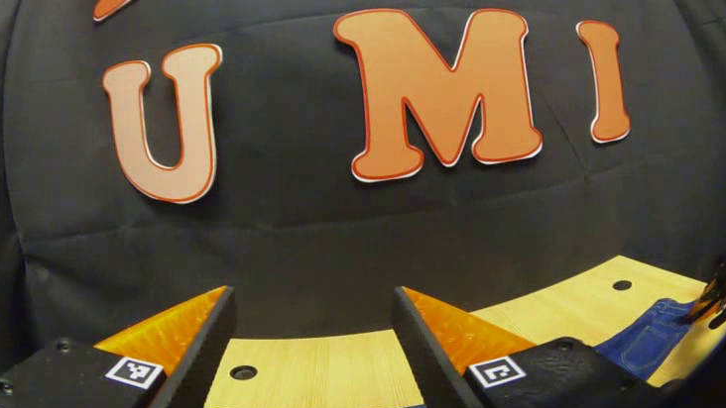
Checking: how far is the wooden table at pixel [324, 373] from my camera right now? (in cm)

That's 50.8 centimeters.

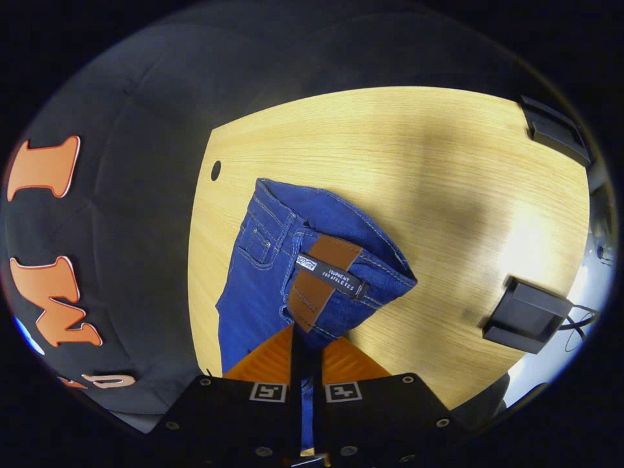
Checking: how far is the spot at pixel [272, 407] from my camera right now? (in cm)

That's 4.6 centimeters.

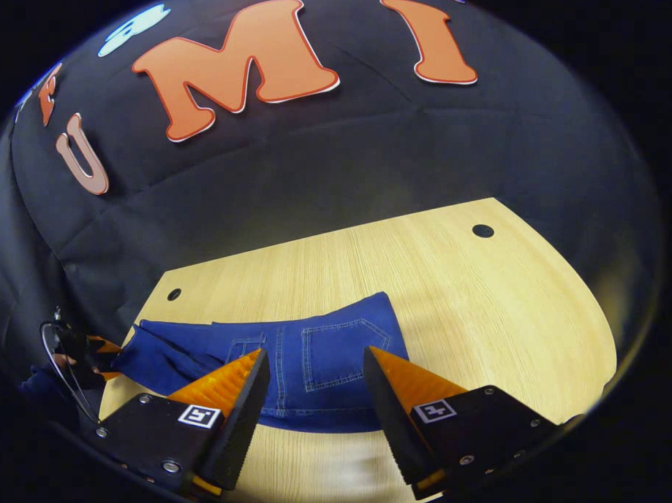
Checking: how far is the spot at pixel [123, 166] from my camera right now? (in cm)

That's 39.5 centimeters.

